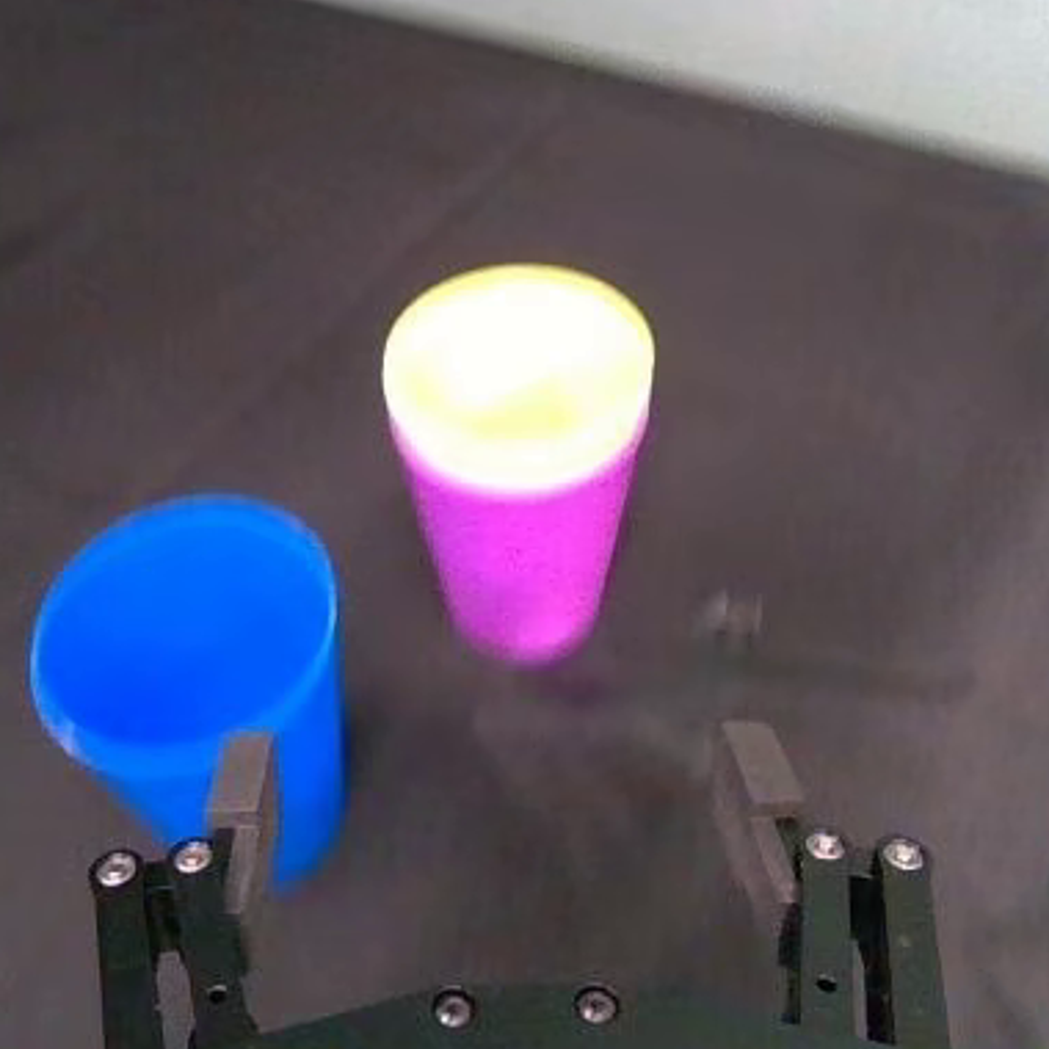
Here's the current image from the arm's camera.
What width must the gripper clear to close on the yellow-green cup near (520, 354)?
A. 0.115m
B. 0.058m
B.
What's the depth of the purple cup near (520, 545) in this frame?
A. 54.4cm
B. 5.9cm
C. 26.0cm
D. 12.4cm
C.
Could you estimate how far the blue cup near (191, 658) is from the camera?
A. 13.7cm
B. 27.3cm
B.
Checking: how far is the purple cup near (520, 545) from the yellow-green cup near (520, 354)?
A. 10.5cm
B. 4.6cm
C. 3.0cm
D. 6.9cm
B.
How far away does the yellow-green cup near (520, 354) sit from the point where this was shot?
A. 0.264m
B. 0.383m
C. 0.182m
A.
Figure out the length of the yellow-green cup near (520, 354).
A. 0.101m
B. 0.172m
A.
